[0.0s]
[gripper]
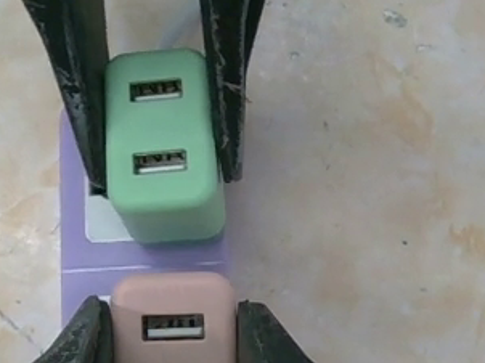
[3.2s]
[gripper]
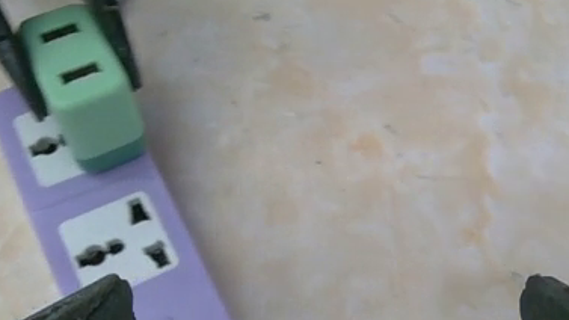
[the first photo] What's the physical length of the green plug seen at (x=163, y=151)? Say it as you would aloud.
Five centimetres.
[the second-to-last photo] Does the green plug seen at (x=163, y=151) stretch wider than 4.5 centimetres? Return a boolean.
False
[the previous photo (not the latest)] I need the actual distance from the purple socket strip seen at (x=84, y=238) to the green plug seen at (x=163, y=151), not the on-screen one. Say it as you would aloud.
Six centimetres.
